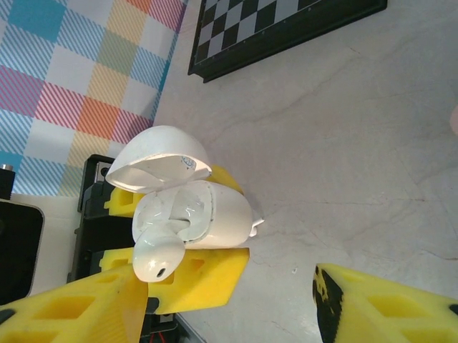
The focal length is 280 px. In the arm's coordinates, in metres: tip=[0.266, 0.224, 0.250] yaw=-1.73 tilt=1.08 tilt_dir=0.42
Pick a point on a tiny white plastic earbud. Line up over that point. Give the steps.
Tiny white plastic earbud: pixel (159, 249)
Going straight down, the gripper lands at: (230, 278)
Offset right in the picture ≈ -0.001 m
Offset up in the picture ≈ 0.008 m
Picture right, in the arm's axes = (cos(yaw), sin(yaw)) = (cos(-1.73), sin(-1.73)) = (-0.159, -0.987)
Picture up, in the arm's axes = (-sin(yaw), cos(yaw)) = (0.987, -0.159)
Move = offset right · picture right + offset up · picture up = -0.001 · (-0.159, -0.987) + 0.008 · (0.987, -0.159) = (0.008, 0.000) m
Goal = tip + move = (0.266, 0.224) + (0.008, 0.000) = (0.274, 0.224) m
Distance to move = √(0.008² + 0.000²) = 0.008 m
Lined up to begin with (within 0.02 m)? 0.008 < 0.02, so yes
